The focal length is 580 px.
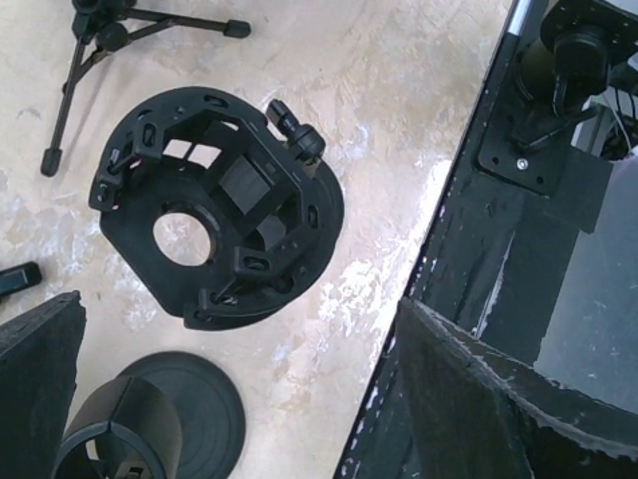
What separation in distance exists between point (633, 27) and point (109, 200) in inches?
13.15

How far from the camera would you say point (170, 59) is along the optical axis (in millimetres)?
469

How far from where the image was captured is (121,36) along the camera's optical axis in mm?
402

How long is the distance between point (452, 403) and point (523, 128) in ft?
1.388

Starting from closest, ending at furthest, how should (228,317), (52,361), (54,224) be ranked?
1. (52,361)
2. (228,317)
3. (54,224)

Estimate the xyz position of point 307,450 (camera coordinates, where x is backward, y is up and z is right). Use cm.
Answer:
(-44.2, -15.9, -1.0)

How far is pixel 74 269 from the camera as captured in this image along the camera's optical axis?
43.3cm

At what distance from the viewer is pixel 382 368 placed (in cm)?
45.8

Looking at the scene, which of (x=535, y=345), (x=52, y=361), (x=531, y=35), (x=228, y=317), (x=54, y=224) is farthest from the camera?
(x=531, y=35)

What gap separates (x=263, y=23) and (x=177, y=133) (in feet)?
0.949

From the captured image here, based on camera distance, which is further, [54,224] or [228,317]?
[54,224]

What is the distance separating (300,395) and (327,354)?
0.037m

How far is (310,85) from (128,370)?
0.272 m

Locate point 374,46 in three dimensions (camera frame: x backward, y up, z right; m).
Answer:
(-0.498, 0.167, 0.047)

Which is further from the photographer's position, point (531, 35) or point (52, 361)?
point (531, 35)

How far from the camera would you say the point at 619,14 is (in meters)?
0.361

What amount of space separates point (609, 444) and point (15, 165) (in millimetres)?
468

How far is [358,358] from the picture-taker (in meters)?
0.457

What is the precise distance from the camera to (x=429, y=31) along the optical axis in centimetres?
50.8

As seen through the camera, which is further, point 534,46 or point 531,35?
point 531,35

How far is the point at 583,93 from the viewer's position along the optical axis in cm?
43.5

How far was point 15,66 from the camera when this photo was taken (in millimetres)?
448

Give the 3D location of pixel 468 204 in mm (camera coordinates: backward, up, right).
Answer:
(-485, 29, 122)
